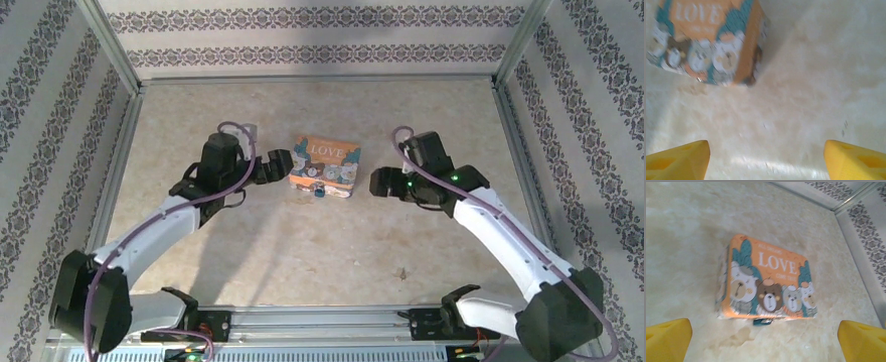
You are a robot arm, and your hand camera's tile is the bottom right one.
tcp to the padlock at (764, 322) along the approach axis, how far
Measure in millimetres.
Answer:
That'd be 122mm.
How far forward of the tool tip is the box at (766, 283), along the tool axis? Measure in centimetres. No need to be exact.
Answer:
Approx. 13cm.
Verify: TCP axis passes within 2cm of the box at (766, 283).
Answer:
No
